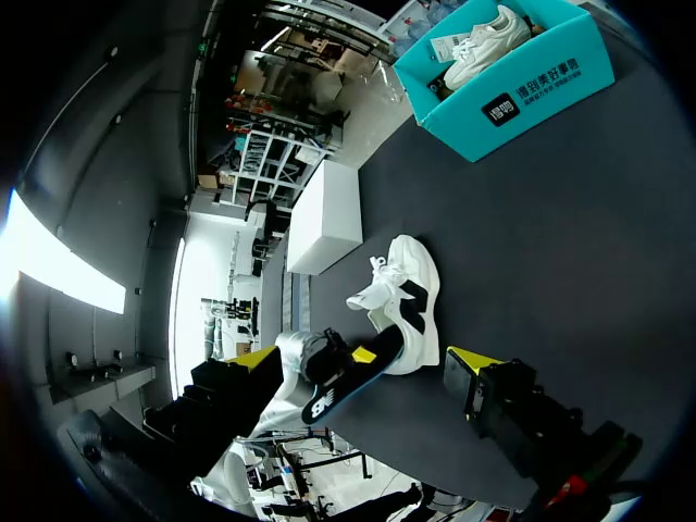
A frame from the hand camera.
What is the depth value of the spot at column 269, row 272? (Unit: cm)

Approx. 217.2 centimetres.

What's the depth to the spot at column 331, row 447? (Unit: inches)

Approx. 63.7 inches.

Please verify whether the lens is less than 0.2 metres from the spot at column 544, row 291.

No.

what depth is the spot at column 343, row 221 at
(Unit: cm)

Approx. 69.0 centimetres.

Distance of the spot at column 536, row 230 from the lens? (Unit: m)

Approx. 0.278 metres.

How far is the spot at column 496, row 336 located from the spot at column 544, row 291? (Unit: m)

Approx. 0.109 metres.

